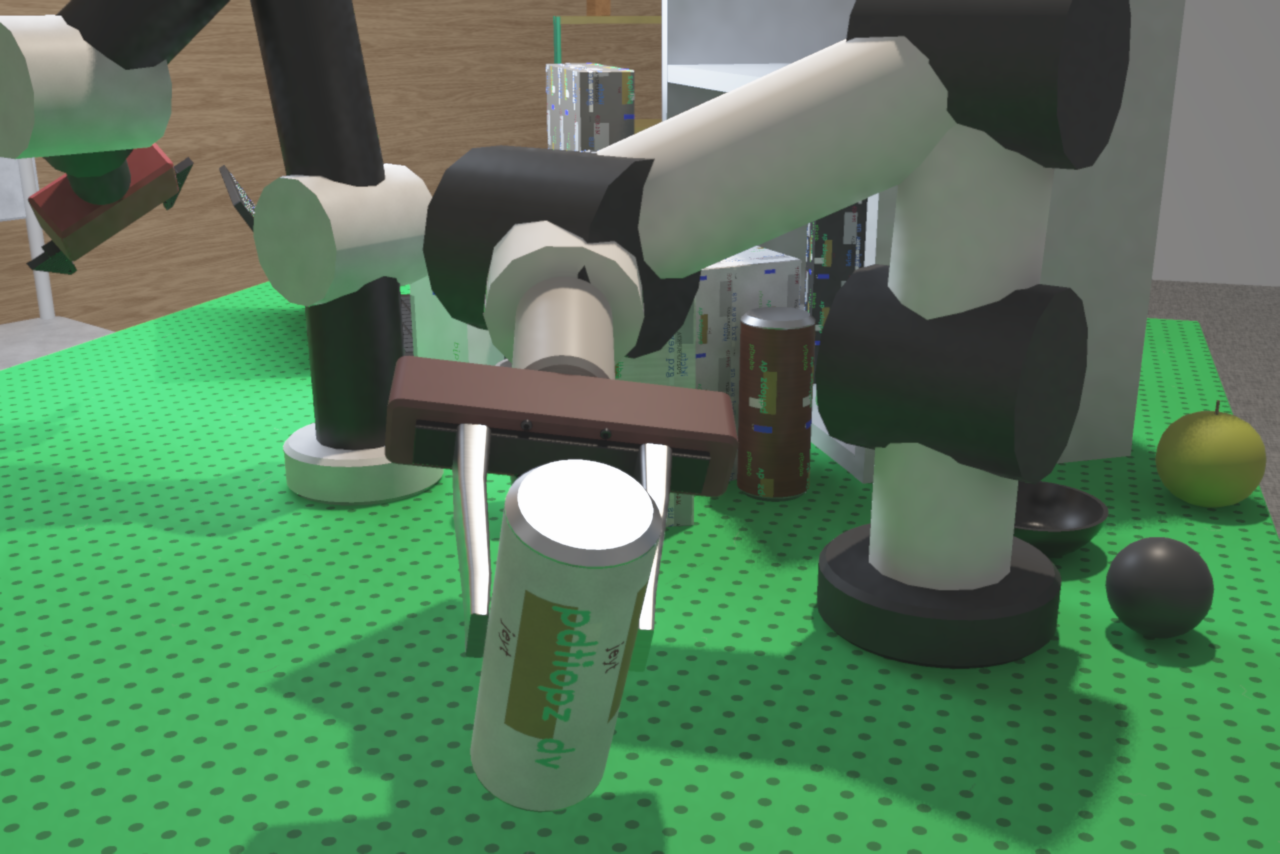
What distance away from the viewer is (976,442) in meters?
0.658

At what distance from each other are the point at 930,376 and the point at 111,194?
2.130 ft

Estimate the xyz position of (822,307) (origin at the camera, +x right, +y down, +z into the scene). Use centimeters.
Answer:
(16.2, -10.6, 114.0)

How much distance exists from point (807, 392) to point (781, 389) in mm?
22

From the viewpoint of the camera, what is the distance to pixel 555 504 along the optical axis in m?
0.423

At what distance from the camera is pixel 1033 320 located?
640 millimetres

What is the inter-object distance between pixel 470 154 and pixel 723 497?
345 millimetres

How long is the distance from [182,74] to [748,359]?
109.27 inches

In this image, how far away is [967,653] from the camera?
0.686 meters

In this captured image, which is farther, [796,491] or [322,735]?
[796,491]

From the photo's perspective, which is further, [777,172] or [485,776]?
[777,172]

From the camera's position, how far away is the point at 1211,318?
4.611 meters

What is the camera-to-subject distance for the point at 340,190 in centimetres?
87.4

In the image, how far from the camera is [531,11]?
13.521 ft

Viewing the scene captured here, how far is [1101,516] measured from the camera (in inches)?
32.65

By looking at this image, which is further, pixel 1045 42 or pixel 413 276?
pixel 413 276

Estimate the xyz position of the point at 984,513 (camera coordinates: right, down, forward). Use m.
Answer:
(0.186, 0.047, 0.695)
